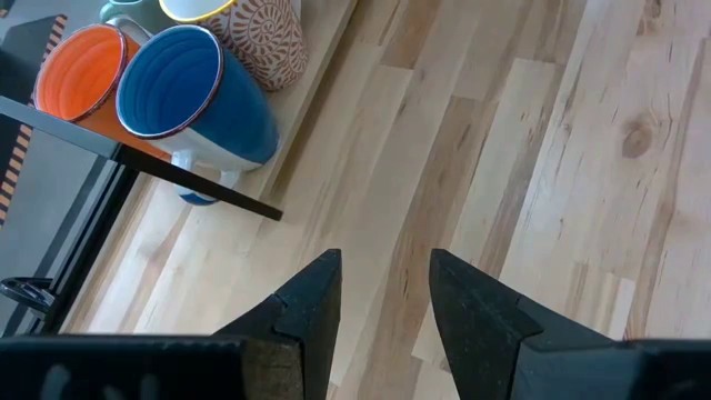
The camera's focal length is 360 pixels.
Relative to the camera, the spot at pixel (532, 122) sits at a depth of 309 millimetres.
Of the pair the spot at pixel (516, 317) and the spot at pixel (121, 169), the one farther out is the spot at pixel (121, 169).
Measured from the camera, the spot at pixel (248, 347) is 36 millimetres away.
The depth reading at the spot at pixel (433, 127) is 334 millimetres.
